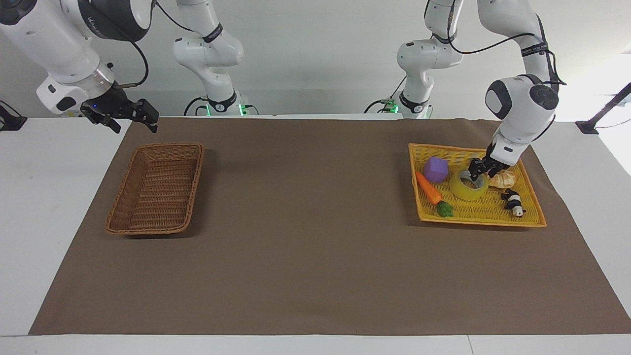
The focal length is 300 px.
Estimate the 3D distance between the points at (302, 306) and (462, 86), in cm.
171.4
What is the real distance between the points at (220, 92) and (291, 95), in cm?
75.2
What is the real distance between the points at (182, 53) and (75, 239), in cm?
69.8
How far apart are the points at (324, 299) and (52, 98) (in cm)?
75.0
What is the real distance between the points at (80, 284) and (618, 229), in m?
1.660
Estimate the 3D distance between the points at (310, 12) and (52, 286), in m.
1.481
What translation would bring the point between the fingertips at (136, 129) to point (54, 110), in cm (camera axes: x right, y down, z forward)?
-3.1, -0.4, -20.0
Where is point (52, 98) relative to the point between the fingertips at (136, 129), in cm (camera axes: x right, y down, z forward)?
-3.1, -2.5, -20.4
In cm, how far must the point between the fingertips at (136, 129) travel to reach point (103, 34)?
26.5
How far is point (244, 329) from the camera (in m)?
0.787
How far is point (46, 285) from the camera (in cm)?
84.1
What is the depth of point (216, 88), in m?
1.204
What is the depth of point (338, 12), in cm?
149.9
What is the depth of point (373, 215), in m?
0.991
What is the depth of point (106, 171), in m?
1.070
